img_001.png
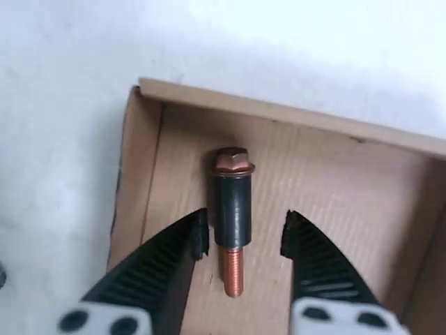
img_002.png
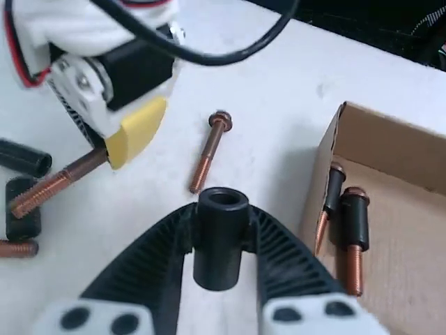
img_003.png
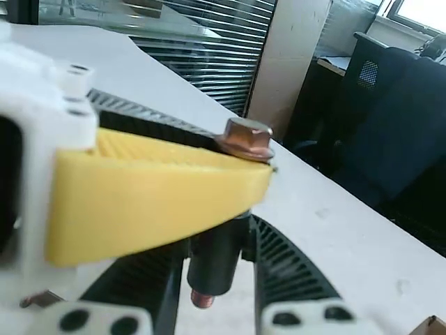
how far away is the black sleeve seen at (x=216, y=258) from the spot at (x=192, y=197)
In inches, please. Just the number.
2.1

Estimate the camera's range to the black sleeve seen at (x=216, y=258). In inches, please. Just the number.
4.7

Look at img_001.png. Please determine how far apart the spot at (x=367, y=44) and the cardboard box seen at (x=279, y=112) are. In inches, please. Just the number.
3.1

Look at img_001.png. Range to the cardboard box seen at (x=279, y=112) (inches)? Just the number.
3.8

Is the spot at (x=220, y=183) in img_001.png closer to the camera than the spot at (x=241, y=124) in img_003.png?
No.

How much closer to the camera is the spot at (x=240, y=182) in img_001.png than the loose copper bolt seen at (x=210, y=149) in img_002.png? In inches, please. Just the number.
4.4

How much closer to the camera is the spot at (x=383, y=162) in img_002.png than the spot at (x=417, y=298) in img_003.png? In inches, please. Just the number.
3.7

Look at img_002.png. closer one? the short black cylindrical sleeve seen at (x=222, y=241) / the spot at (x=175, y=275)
spot at (x=175, y=275)

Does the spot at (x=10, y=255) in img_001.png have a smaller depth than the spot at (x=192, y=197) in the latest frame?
No.

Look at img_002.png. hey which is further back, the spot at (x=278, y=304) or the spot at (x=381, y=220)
spot at (x=381, y=220)

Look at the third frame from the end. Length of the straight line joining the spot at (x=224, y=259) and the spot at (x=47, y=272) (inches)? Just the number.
3.7

